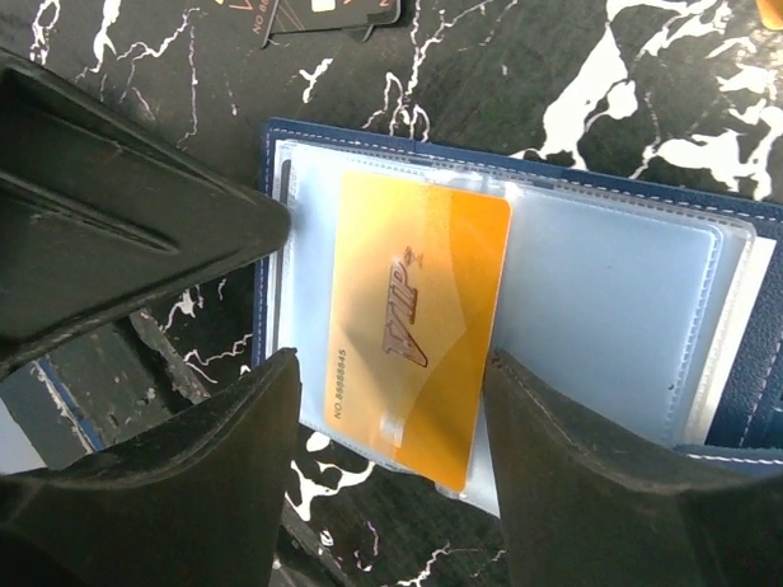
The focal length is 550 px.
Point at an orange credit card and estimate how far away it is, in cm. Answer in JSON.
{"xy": [421, 231], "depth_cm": 15.0}
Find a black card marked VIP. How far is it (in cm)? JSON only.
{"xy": [248, 14], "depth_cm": 17.8}
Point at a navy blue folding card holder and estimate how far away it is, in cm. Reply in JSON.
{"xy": [765, 437], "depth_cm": 12.2}
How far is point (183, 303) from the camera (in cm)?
22.7
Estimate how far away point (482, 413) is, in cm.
15.0
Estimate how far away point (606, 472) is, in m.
0.067
